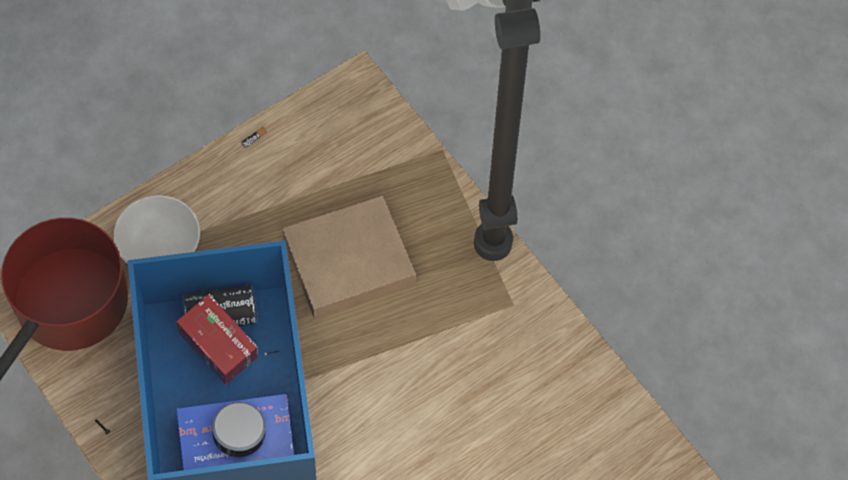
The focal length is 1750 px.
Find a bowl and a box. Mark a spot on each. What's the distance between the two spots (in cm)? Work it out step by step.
Bowl: at (156, 228), depth ≈ 307.1 cm
Box: at (349, 257), depth ≈ 301.3 cm
Offset across the image ≈ 34.6 cm
Depth offset = 307.1 − 301.3 = 5.8 cm
Straight-line distance = √(offset across the image² + depth offset²) = √(34.6² + 5.8²) = 35.1 cm
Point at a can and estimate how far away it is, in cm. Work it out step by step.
Position in the image: (239, 429)
Edges: (239, 402), (239, 456)
Size in the image = 456 − 402 = 54 px
Real size ≈ 8.9 cm
Distance from the camera = focal length × real size ÷ size in the image = 1750 × 8.9 ÷ 54 = 288.4 cm
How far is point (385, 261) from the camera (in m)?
3.013
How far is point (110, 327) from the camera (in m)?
2.967
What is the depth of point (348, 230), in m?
3.036
